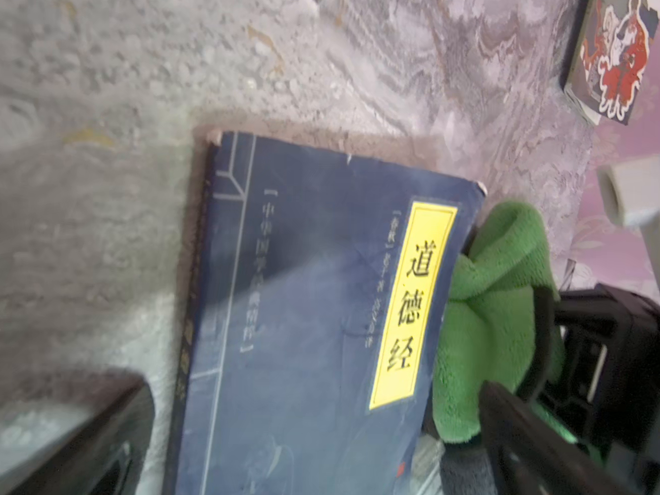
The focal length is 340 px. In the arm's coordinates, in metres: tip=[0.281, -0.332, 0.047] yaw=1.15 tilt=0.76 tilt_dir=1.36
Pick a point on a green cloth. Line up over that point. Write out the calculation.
Green cloth: pixel (485, 349)
Where the gripper would land: (260, 349)
Error right in the picture ≈ 0.122 m
Error up in the picture ≈ -0.050 m
Picture right, in the arm's axes = (cos(yaw), sin(yaw)) = (cos(1.15), sin(1.15)) = (0.408, 0.913)
Picture up, in the arm's axes = (-sin(yaw), cos(yaw)) = (-0.913, 0.408)
Move = error right × picture right + error up × picture up = 0.122 × (0.408, 0.913) + (-0.050) × (-0.913, 0.408) = (0.095, 0.091) m
Target = tip + move = (0.281, -0.332) + (0.095, 0.091) = (0.376, -0.241) m
Length of the move = √(0.095² + 0.091²) = 0.132 m
Already lined up (within 0.02 m)? 0.132 ≥ 0.02, so no
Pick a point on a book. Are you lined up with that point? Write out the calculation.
Book: pixel (334, 240)
Where the gripper would land: (260, 349)
Error right in the picture ≈ 0.032 m
Error up in the picture ≈ 0.030 m
Picture right, in the arm's axes = (cos(yaw), sin(yaw)) = (cos(1.15), sin(1.15)) = (0.408, 0.913)
Picture up, in the arm's axes = (-sin(yaw), cos(yaw)) = (-0.913, 0.408)
Move = error right × picture right + error up × picture up = 0.032 × (0.408, 0.913) + 0.030 × (-0.913, 0.408) = (-0.014, 0.041) m
Target = tip + move = (0.281, -0.332) + (-0.014, 0.041) = (0.267, -0.291) m
Length of the move = √((-0.014)² + 0.041²) = 0.043 m
Lined up (within 0.02 m)? 0.043 ≥ 0.02, so no
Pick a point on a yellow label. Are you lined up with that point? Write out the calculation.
Yellow label: pixel (431, 217)
Where the gripper would land: (260, 349)
Error right in the picture ≈ 0.087 m
Error up in the picture ≈ 0.026 m
Picture right, in the arm's axes = (cos(yaw), sin(yaw)) = (cos(1.15), sin(1.15)) = (0.408, 0.913)
Picture up, in the arm's axes = (-sin(yaw), cos(yaw)) = (-0.913, 0.408)
Move = error right × picture right + error up × picture up = 0.087 × (0.408, 0.913) + 0.026 × (-0.913, 0.408) = (0.012, 0.090) m
Target = tip + move = (0.281, -0.332) + (0.012, 0.090) = (0.293, -0.242) m
Length of the move = √(0.012² + 0.090²) = 0.091 m
Lined up (within 0.02 m)? 0.091 ≥ 0.02, so no
